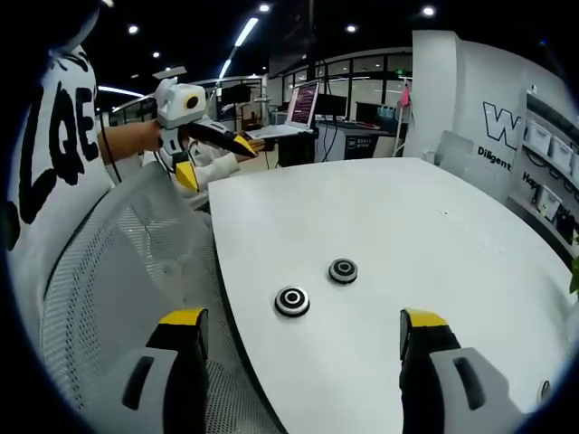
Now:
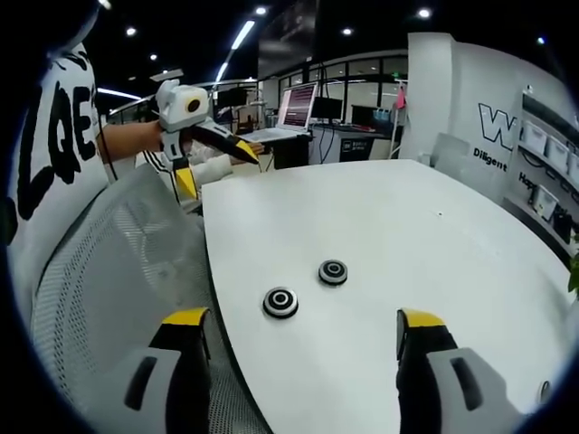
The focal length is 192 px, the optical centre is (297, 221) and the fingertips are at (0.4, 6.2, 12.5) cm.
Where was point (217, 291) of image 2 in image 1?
[226, 288]
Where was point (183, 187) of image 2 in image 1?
[184, 180]
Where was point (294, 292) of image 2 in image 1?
[305, 291]
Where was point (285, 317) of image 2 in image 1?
[296, 316]
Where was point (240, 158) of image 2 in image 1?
[241, 154]
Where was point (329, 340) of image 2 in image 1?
[340, 338]
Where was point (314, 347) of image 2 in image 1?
[325, 345]
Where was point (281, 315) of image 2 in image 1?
[293, 313]
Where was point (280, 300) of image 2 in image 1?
[291, 299]
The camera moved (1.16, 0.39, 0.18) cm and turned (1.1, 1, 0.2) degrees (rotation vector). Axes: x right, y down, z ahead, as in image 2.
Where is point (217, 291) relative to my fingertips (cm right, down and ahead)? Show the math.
Match in image 1: (226, 288)
Lens distortion: too large to triangulate
Depth by eye: about 24.9 cm
Right of the camera: about -11.7 cm
Down from the camera: about 10.2 cm
From the fingertips = (right, down, depth) - fingertips = (-11.7, 10.2, 24.9) - (0.4, 6.2, 12.5) = (-12.1, 4.0, 12.4) cm
Between the fingers? no
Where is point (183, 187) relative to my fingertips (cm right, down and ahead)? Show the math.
Match in image 1: (184, 180)
Lens distortion: too large to triangulate
Depth by eye: about 22.0 cm
Right of the camera: about -15.3 cm
Down from the camera: about -4.6 cm
From the fingertips = (right, down, depth) - fingertips = (-15.3, -4.6, 22.0) - (0.4, 6.2, 12.5) = (-15.7, -10.8, 9.5) cm
Between the fingers? no
